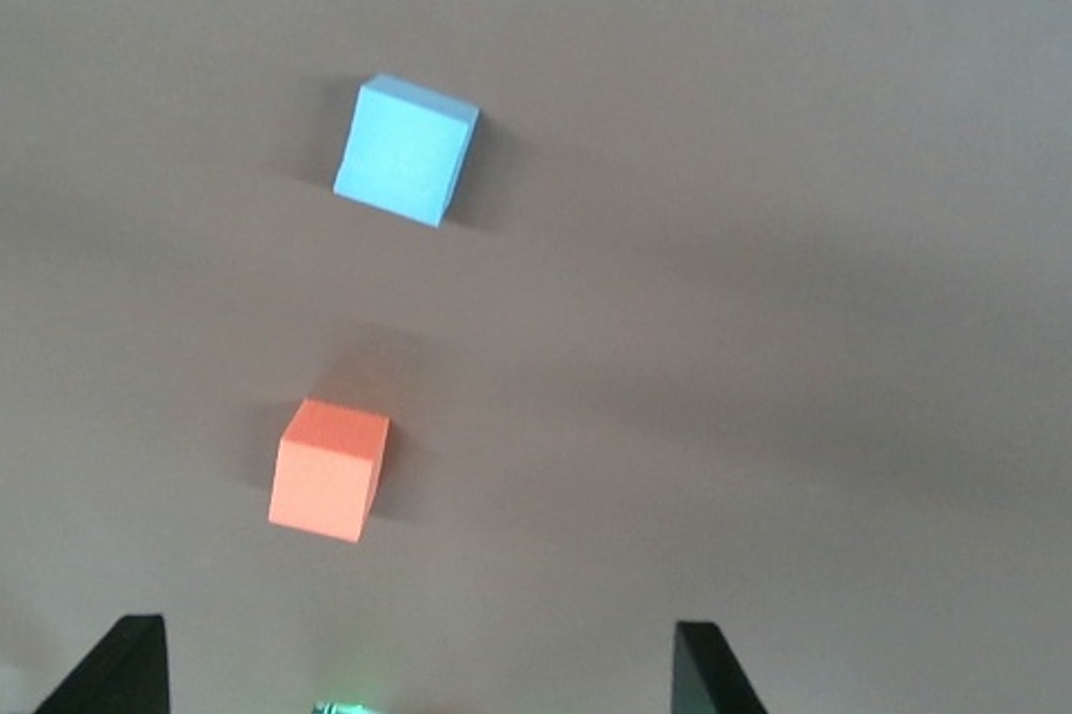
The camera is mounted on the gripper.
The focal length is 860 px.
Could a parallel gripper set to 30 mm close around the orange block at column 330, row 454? No
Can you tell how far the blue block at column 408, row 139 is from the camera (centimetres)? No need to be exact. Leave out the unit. 46
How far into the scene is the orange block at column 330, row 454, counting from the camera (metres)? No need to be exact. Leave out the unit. 0.54
